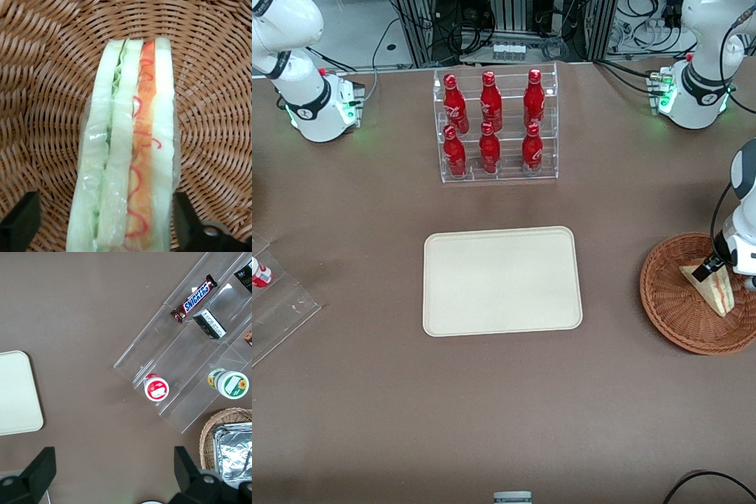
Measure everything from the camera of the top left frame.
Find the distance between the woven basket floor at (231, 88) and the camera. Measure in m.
About 0.209 metres

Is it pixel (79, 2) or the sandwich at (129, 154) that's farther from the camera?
Pixel (79, 2)

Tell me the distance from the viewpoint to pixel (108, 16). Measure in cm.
About 20.1 centimetres

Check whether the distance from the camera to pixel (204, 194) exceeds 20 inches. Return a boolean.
False

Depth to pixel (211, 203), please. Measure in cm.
About 22.8 centimetres

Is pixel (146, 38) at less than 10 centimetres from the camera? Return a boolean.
False

